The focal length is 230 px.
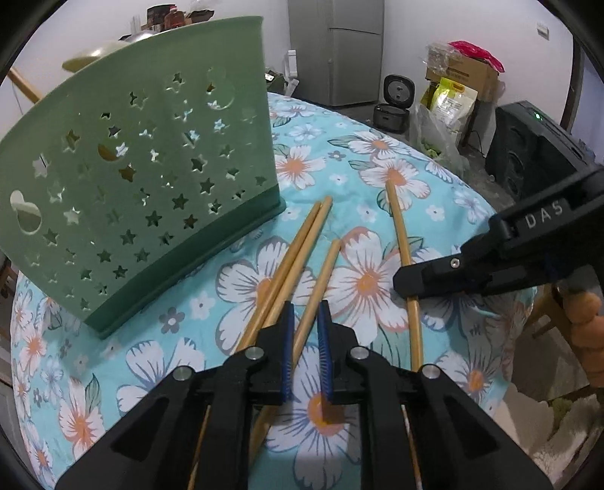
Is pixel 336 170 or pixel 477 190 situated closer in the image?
pixel 336 170

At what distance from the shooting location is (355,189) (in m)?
0.18

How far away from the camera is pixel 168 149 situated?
93 mm

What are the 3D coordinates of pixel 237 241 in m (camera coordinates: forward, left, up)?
(0.156, 0.044, 0.008)

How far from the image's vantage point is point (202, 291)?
133mm

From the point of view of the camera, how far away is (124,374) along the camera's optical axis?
0.312 feet

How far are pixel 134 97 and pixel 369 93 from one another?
230.8 centimetres

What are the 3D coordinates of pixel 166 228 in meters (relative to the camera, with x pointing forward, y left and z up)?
(0.119, 0.080, 0.015)

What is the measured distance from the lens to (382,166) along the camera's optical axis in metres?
0.20

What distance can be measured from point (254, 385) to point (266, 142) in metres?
0.13

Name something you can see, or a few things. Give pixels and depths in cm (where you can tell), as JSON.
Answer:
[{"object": "green star-punched utensil holder", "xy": [144, 166], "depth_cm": 8.8}, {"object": "rice cooker", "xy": [395, 102], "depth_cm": 136.5}, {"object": "fridge", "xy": [336, 53]}]

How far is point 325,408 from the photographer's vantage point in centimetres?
9.1

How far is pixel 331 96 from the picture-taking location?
5.274 feet

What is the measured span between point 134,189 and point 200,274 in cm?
7.0

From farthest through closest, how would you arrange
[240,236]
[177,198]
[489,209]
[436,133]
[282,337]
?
[436,133]
[489,209]
[240,236]
[177,198]
[282,337]

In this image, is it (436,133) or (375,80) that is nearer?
(436,133)

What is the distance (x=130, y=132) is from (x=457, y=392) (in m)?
0.16

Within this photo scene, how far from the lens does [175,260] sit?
13.4 cm
